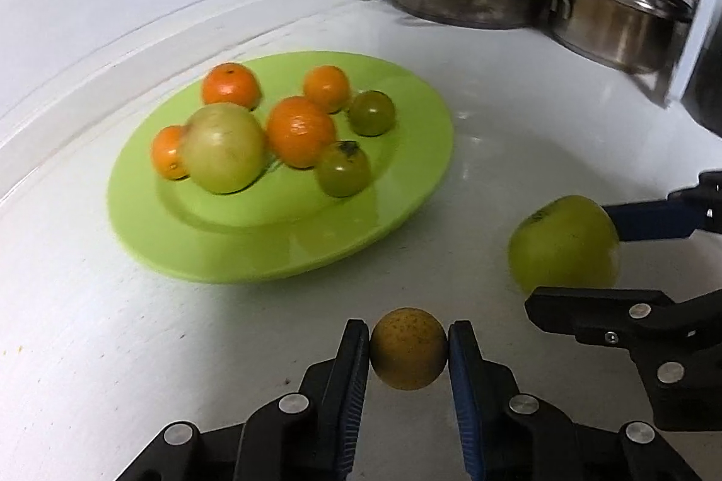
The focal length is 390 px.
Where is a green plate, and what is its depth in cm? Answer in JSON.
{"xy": [413, 190], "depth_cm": 19.0}
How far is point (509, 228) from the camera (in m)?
0.200
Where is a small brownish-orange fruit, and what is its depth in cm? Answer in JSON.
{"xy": [410, 355], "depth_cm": 11.2}
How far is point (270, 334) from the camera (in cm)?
15.7
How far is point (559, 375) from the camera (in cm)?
14.8
